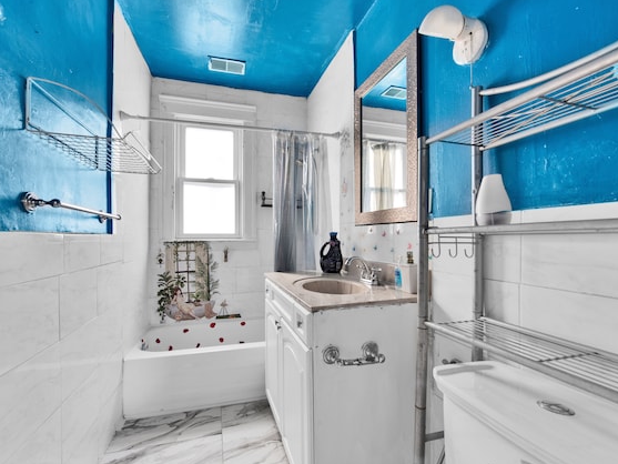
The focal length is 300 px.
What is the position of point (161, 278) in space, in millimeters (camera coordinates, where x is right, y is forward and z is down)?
(-1238, 2449, 386)

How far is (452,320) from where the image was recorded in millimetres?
1109

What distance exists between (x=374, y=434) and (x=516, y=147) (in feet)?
3.69

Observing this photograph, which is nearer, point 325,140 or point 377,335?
point 377,335

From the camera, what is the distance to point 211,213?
2618 millimetres

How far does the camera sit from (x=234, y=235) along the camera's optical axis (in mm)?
2649

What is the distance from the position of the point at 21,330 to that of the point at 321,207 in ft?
5.89

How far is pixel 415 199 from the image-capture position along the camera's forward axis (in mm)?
1384

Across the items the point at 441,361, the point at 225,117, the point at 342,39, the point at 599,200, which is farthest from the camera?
the point at 225,117

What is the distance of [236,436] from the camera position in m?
1.65

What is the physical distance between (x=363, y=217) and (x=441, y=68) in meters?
0.85

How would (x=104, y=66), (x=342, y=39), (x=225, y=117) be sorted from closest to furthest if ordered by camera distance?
(x=104, y=66), (x=342, y=39), (x=225, y=117)

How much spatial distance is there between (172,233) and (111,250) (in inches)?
34.5

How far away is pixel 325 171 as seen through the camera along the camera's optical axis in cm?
232

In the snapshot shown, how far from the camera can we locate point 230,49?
6.91 ft

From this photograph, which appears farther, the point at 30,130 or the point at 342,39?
the point at 342,39

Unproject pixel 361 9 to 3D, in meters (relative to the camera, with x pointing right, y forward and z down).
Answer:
(0.30, 1.76, -1.31)

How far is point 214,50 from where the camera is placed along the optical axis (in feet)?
6.95

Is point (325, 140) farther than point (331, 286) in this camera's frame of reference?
Yes

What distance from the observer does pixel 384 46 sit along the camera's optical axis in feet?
5.39

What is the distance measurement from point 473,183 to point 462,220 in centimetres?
14

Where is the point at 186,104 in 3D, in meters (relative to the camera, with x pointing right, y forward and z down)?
(-1.05, 2.52, -1.09)

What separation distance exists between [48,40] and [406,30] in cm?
150
